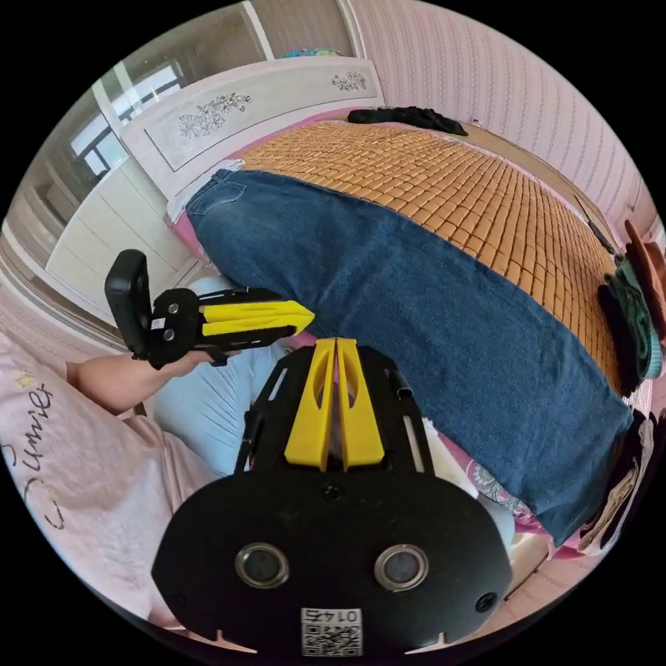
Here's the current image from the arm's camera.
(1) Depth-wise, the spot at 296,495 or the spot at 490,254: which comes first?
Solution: the spot at 296,495
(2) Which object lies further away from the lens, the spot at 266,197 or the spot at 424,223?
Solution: the spot at 266,197
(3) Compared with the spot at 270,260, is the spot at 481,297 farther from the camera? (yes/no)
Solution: no
